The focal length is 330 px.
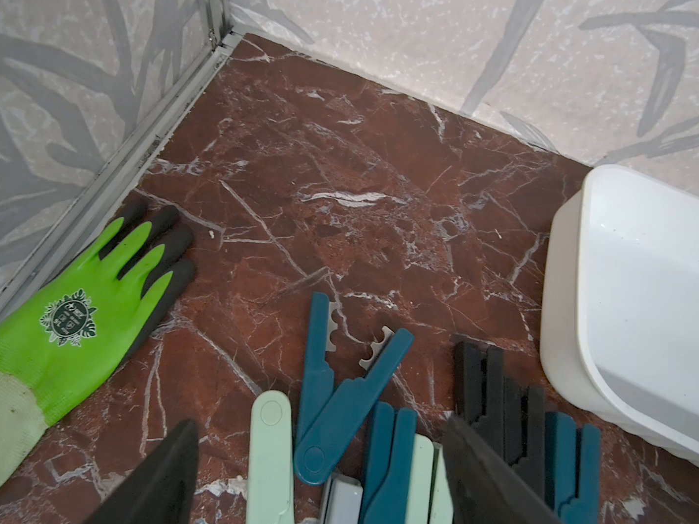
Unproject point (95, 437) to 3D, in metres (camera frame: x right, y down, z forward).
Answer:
(-0.200, 0.129, 0.246)

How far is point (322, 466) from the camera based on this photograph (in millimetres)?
250

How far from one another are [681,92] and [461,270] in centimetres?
32.3

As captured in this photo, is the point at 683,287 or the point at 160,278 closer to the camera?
the point at 160,278

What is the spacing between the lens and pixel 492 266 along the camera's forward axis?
0.387 m

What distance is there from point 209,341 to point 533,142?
0.502 m

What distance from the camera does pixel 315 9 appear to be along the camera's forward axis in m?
0.435

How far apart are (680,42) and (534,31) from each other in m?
0.138

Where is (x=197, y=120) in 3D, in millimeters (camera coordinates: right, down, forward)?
(-183, -158, 374)

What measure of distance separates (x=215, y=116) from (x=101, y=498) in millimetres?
361

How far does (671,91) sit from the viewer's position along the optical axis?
413 millimetres

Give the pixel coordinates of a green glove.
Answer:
(68, 324)

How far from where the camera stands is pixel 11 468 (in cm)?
22.2

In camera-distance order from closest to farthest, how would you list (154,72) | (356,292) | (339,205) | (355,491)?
1. (355,491)
2. (356,292)
3. (339,205)
4. (154,72)

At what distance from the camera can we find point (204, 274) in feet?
1.019

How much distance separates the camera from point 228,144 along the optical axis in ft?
1.218

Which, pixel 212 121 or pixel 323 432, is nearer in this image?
pixel 323 432

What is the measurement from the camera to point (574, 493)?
293mm
